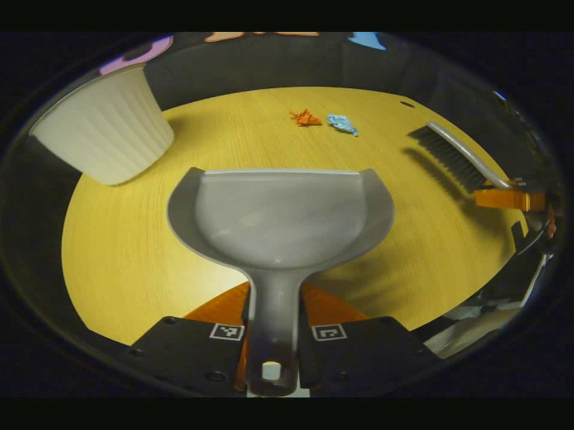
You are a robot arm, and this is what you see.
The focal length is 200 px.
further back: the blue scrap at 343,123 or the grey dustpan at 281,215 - The blue scrap.
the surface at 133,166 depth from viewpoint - 20 centimeters.
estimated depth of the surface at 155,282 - 15 centimeters.
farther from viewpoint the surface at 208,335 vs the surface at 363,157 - The surface at 363,157.
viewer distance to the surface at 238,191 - 18 centimeters.
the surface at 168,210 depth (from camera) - 13 centimeters.
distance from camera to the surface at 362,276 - 15 centimeters.
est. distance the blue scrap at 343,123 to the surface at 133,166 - 32 centimeters.
